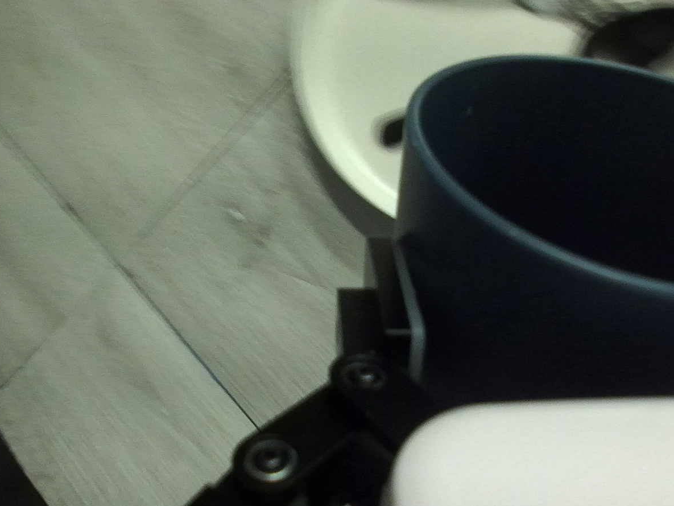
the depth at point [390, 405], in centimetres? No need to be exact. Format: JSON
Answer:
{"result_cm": 10}
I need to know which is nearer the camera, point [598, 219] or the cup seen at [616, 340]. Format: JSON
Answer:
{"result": "cup seen at [616, 340]"}
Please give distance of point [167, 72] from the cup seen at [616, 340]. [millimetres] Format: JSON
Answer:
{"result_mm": 386}
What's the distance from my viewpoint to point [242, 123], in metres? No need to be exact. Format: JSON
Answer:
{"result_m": 0.42}
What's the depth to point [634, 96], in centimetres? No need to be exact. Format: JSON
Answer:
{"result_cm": 16}
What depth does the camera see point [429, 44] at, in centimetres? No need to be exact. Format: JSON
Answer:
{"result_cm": 40}
